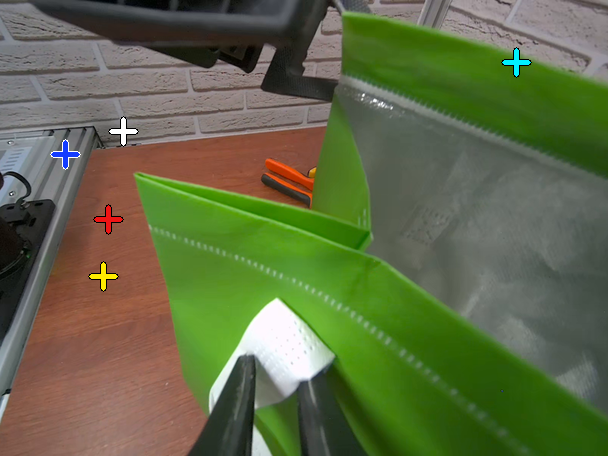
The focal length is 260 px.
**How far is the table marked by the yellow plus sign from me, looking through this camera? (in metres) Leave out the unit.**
0.294

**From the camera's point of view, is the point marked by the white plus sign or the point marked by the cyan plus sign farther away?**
point marked by the white plus sign

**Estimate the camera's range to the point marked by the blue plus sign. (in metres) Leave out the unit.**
0.405

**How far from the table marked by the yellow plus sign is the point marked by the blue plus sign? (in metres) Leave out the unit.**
0.269

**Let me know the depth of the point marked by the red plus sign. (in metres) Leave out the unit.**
0.346

